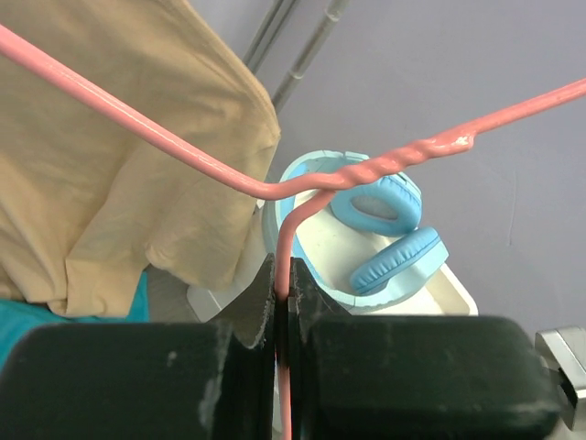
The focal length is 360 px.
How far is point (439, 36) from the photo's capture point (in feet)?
1.796

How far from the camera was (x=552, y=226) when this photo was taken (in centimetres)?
51.2

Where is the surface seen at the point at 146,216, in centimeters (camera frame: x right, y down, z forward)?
(-16.2, -0.6, 39.5)

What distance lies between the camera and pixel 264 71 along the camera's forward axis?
31.85 inches

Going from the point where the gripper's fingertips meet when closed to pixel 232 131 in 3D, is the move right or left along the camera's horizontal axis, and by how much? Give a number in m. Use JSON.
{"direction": "left", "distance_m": 0.046}

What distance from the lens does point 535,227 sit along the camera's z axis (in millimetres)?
526

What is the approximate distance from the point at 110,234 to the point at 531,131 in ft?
1.868

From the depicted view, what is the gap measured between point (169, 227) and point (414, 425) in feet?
1.257

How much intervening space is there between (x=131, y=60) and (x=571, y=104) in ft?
1.718

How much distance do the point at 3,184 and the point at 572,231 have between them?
0.716 meters

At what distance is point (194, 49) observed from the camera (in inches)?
9.79

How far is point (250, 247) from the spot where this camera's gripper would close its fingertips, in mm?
255

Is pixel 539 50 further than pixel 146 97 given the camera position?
Yes

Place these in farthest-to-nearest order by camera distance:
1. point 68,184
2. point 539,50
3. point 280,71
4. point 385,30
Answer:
point 280,71 → point 385,30 → point 539,50 → point 68,184

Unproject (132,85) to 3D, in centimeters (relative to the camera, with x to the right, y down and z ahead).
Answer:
(-12.9, -10.9, 28.5)

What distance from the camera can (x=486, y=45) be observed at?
0.510 m

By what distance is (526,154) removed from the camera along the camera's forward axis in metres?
0.512

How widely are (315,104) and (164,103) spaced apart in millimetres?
492

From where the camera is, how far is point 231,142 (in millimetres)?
294

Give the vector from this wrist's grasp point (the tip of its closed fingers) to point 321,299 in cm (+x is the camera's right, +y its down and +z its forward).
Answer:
(1.1, 0.3, -5.0)

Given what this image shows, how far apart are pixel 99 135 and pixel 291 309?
13.01 inches

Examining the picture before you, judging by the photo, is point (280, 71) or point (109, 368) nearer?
point (109, 368)

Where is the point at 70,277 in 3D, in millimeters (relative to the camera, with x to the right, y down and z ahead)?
(-268, 66, 426)

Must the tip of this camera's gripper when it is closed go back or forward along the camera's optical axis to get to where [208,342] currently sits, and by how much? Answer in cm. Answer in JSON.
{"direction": "back", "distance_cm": 11.5}

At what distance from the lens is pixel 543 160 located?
50.0 cm

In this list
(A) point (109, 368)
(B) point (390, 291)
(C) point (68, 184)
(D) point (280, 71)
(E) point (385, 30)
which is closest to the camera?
(A) point (109, 368)

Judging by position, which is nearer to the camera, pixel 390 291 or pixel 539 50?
pixel 390 291
